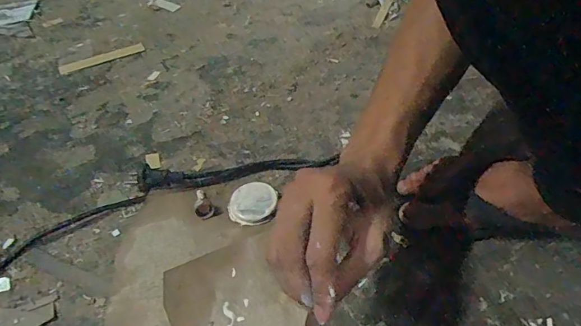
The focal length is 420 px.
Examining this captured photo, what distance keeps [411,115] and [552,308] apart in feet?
0.788

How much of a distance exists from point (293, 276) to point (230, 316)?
16.3 centimetres

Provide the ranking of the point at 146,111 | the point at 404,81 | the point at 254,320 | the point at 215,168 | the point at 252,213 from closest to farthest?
the point at 404,81 → the point at 254,320 → the point at 252,213 → the point at 215,168 → the point at 146,111

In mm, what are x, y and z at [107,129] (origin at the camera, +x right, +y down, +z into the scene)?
(-247, -46, 566)

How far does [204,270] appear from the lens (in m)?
0.433

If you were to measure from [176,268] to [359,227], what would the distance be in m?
0.233

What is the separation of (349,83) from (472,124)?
0.185 metres

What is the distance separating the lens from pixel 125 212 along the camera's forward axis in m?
0.489

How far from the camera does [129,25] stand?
0.743m

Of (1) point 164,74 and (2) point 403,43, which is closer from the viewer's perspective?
(2) point 403,43

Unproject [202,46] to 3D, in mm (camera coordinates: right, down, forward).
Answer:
(-148, -195, 701)

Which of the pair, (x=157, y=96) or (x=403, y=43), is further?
(x=157, y=96)

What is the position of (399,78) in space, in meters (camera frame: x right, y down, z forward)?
(0.094, -0.073, 0.360)

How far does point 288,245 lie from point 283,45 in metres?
0.496

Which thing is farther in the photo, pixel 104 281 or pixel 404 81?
pixel 104 281

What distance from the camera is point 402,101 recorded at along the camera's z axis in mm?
347

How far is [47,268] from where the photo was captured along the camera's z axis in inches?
17.51

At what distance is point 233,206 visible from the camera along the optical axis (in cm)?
48.4

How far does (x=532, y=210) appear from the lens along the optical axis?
418 millimetres

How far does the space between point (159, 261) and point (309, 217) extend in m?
0.241

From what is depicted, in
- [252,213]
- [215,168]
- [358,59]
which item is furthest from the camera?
[358,59]

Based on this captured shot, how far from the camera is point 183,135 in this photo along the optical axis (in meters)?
0.572

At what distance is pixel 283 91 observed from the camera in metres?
0.631
